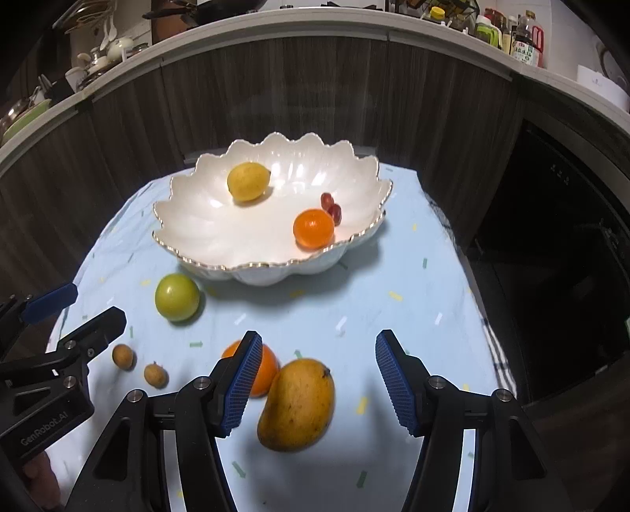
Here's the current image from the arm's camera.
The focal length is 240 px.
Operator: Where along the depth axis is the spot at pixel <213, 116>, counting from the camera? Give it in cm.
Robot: 52.0 cm
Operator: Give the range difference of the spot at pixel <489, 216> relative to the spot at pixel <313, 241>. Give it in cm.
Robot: 37.8 cm
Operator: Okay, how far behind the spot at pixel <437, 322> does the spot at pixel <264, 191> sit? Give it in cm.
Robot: 11.2 cm
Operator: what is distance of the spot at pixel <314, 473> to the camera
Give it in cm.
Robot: 13.5 cm
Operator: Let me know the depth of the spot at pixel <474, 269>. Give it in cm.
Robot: 73.4 cm
